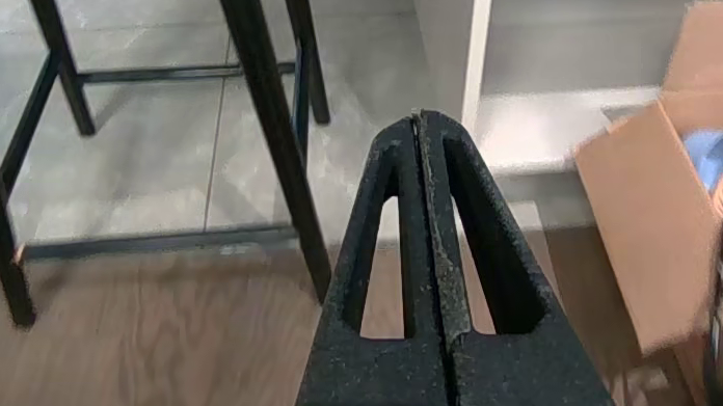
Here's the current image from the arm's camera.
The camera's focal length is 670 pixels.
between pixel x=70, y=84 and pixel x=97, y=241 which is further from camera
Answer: pixel x=70, y=84
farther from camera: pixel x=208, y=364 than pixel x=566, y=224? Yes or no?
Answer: no
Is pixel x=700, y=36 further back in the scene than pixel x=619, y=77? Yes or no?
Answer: no
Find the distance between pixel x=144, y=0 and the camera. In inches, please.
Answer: 57.0
